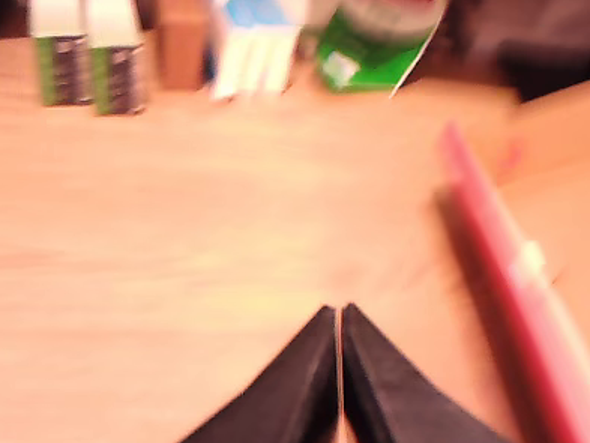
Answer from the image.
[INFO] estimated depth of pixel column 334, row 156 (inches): 20.0
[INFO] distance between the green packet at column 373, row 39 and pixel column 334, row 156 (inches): 4.6
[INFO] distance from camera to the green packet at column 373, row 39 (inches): 21.7
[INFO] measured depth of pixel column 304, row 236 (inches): 16.3
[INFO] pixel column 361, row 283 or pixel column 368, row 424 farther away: pixel column 361, row 283
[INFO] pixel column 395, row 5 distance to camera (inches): 20.8
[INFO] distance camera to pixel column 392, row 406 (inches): 3.6
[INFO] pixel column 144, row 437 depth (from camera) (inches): 11.0
